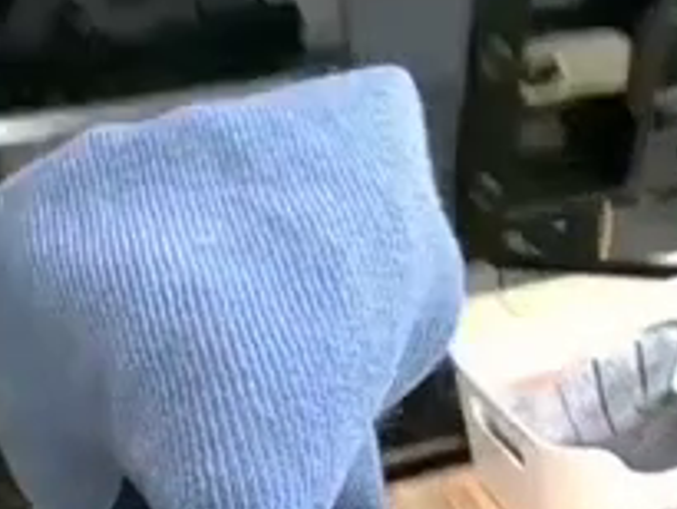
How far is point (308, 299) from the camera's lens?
96 millimetres

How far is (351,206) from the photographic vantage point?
105mm

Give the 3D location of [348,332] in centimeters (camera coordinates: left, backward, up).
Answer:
(-0.1, -9.7, -0.7)

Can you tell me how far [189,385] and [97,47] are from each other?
0.118m

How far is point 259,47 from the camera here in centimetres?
19.6

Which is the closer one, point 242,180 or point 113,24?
point 242,180

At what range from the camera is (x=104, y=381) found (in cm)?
9.2

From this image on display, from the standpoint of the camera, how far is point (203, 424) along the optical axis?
0.282 feet

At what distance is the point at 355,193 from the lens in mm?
106

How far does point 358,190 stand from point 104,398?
0.106 feet

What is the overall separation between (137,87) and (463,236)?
0.065 metres

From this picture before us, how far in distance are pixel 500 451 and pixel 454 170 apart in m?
0.433

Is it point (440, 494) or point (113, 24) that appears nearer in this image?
point (113, 24)

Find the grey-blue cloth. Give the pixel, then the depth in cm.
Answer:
(206, 504), 8.3 cm

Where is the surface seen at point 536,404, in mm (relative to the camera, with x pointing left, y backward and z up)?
(-99, -589, -79)

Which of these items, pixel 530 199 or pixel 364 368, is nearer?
pixel 364 368

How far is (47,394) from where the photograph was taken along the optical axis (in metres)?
0.097

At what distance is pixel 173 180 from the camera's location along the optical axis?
101 mm
